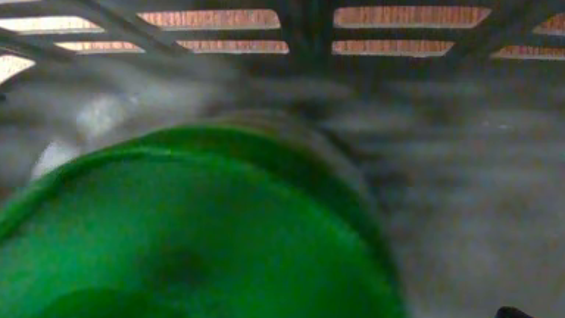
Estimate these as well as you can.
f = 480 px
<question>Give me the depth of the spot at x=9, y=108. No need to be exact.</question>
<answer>15 centimetres</answer>
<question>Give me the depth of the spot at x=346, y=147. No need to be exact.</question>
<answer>14 centimetres</answer>
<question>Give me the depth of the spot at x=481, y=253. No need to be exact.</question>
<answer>13 centimetres</answer>
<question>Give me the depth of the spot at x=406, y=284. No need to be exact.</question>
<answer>14 centimetres</answer>
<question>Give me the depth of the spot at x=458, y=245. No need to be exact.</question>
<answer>14 centimetres</answer>
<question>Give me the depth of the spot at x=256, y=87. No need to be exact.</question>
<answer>14 centimetres</answer>
